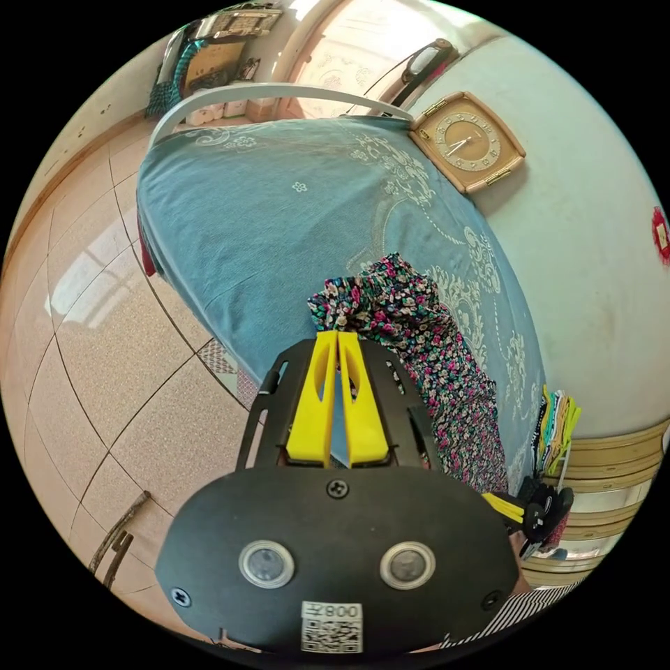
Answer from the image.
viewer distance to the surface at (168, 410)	0.836 meters
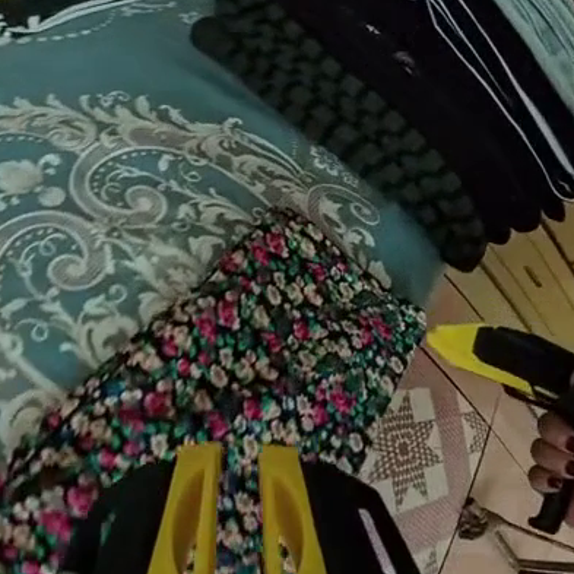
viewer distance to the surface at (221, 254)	0.454 meters
